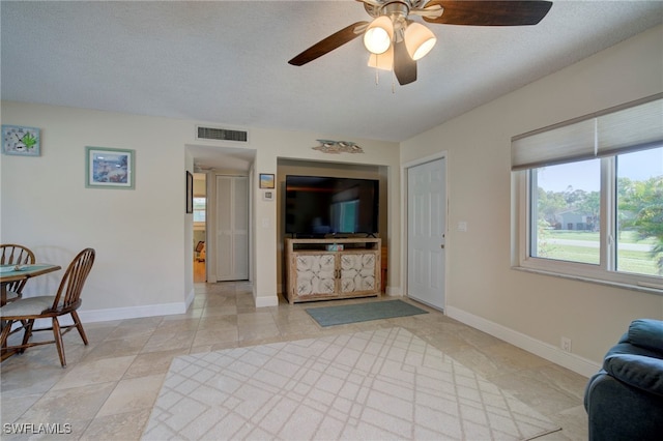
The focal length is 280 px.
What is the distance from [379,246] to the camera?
4.25 metres

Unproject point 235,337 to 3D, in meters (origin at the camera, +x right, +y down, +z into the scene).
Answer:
(-0.93, 1.14, 2.70)

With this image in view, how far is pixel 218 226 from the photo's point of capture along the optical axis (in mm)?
5105

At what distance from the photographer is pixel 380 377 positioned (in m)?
2.01

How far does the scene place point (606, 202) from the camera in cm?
201

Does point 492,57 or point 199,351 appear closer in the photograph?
point 492,57

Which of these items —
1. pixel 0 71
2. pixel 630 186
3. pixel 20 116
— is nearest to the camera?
pixel 630 186

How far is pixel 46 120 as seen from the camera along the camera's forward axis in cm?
295

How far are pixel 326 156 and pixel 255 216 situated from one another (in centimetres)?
132

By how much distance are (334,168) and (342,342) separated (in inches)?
115

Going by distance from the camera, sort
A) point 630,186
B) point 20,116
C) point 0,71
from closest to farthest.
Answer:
point 630,186
point 0,71
point 20,116

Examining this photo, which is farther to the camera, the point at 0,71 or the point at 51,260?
the point at 51,260

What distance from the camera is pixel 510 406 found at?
5.56ft

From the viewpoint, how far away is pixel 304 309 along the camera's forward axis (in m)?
3.63

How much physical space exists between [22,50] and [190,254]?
2421 millimetres

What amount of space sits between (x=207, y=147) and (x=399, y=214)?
2.88m

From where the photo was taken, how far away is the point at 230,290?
4.56 m

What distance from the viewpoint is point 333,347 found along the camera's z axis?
2.48m

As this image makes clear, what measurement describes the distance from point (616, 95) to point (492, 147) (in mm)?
971

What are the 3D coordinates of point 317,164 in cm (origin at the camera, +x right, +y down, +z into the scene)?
(-23, -93, 457)

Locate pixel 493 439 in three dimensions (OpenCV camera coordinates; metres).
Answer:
(0.84, 1.13, 1.43)

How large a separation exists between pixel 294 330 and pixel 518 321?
214cm
